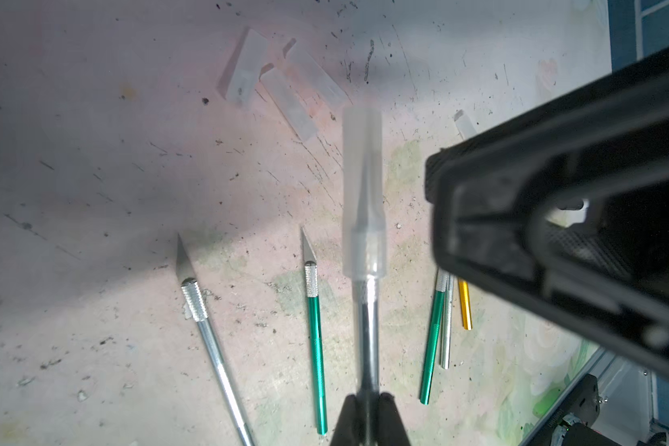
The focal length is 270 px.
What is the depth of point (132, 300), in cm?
13.7
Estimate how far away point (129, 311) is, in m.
0.14
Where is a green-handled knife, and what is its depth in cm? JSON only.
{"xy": [310, 264], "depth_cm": 17.6}
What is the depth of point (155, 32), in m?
0.13
